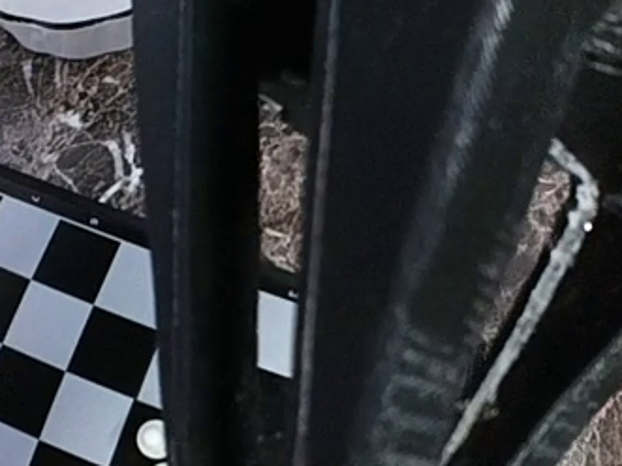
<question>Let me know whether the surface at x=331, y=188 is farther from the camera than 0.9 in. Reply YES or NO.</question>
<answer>YES.</answer>
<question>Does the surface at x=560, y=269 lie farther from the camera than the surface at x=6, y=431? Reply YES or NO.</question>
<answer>NO.</answer>
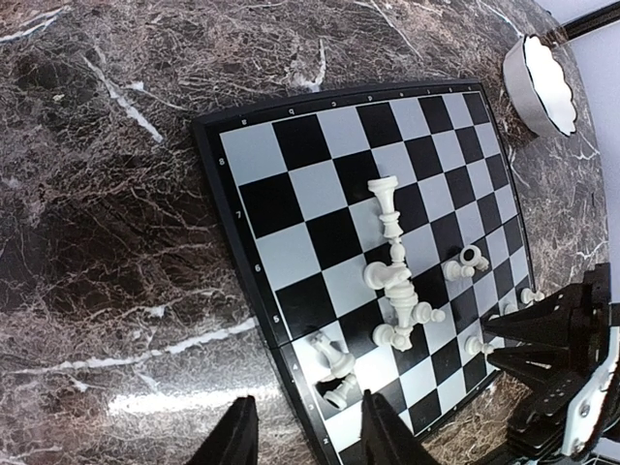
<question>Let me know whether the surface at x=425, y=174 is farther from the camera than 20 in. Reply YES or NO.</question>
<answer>NO.</answer>
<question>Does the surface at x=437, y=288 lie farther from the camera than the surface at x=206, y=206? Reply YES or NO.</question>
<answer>YES.</answer>
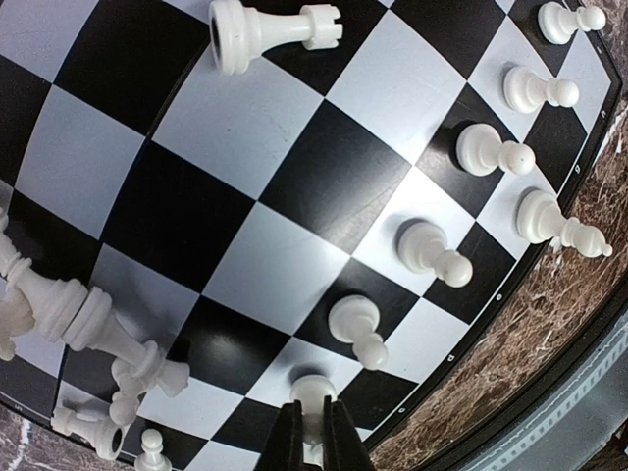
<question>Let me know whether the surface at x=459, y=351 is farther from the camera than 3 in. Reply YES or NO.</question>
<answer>YES.</answer>
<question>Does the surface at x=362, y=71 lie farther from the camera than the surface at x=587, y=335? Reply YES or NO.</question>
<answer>NO.</answer>
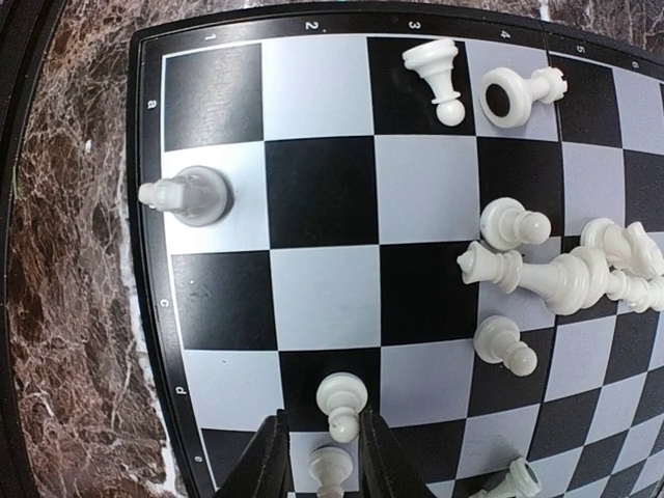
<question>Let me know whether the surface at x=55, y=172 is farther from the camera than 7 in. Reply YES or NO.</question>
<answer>NO.</answer>
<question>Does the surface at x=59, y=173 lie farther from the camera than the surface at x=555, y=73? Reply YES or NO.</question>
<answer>YES.</answer>
